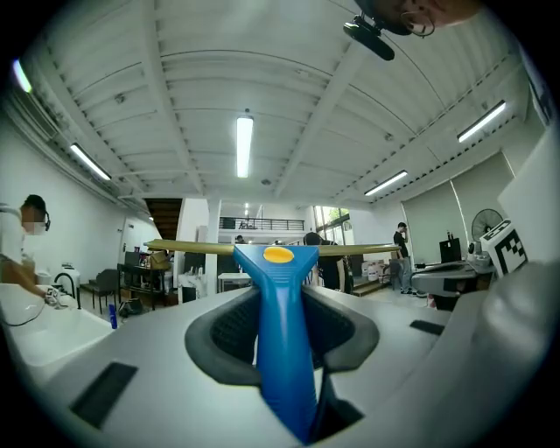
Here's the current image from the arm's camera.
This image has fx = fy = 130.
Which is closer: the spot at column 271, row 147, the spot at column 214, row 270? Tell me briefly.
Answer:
The spot at column 271, row 147, by the look of it.
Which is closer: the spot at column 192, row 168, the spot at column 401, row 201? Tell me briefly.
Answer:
The spot at column 192, row 168, by the look of it.
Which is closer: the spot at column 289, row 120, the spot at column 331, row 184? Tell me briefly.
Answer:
The spot at column 289, row 120, by the look of it.
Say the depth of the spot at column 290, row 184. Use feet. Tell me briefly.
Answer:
The camera is 11.6 ft from the spot at column 290, row 184.
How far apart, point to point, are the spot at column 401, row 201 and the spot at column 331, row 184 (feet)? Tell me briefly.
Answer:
About 8.6 ft apart.
